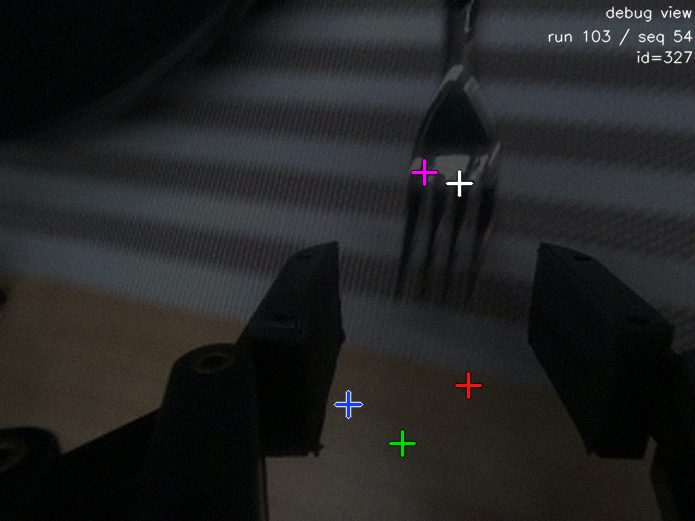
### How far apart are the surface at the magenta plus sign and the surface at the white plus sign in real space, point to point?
1.0 cm.

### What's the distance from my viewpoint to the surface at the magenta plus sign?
13.3 cm.

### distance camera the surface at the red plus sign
11.8 cm.

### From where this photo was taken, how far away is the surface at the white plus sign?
12.9 cm.

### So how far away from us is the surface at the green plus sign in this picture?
12.1 cm.

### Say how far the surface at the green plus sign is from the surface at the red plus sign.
2.3 cm.

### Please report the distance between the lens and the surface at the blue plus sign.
12.8 cm.

